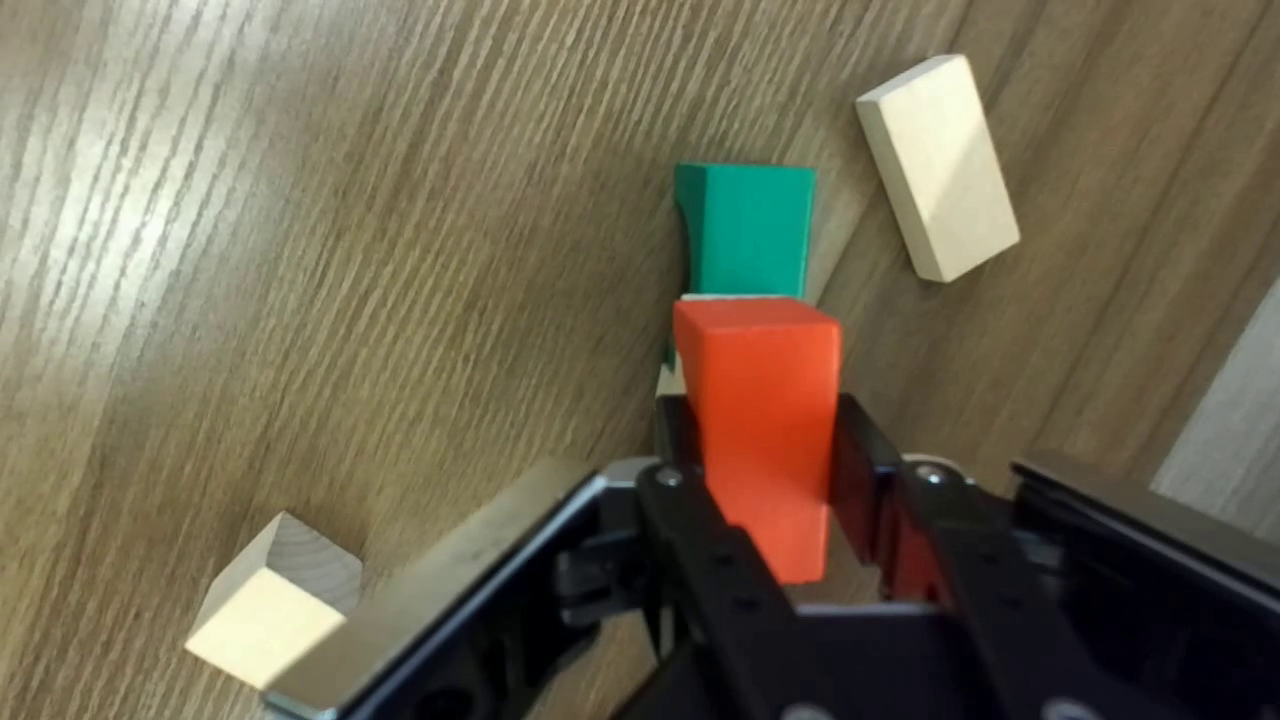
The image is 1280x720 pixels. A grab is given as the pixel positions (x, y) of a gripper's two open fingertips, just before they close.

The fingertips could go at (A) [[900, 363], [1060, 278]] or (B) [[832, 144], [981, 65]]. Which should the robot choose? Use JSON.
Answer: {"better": "B", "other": "misses"}

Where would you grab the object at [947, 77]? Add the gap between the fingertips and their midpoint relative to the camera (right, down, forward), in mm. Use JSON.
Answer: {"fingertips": [[859, 212], [1000, 130]], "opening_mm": 51, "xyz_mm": [87, -58, 222]}

